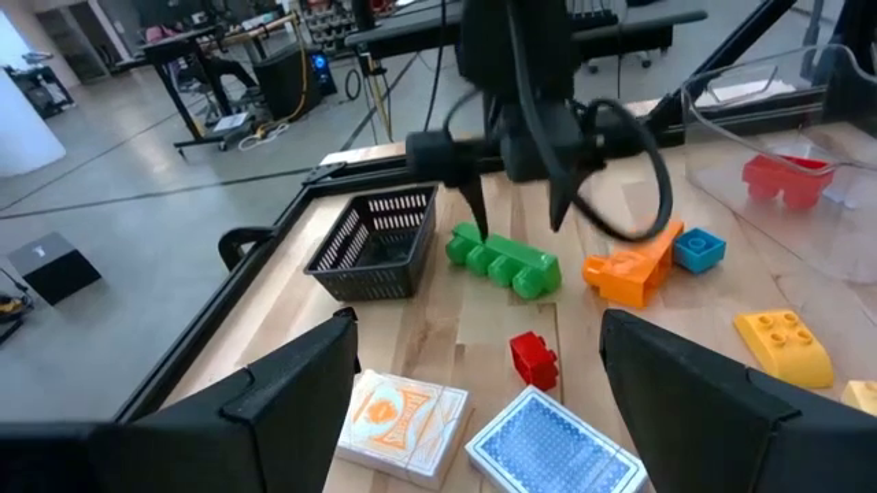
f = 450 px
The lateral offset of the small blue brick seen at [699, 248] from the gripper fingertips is 20.9 cm right.
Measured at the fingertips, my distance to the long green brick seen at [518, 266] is 30.9 cm.
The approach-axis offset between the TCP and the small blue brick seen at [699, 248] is 26.1 cm.
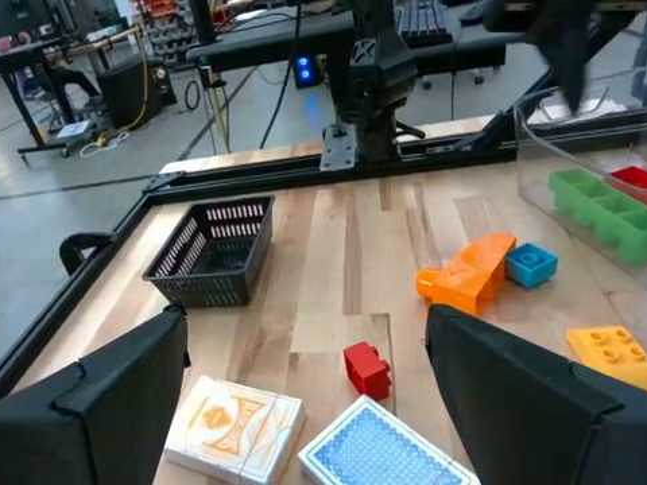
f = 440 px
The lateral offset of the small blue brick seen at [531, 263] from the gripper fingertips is 21.5 cm right.
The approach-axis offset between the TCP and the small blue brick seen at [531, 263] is 25.3 cm.
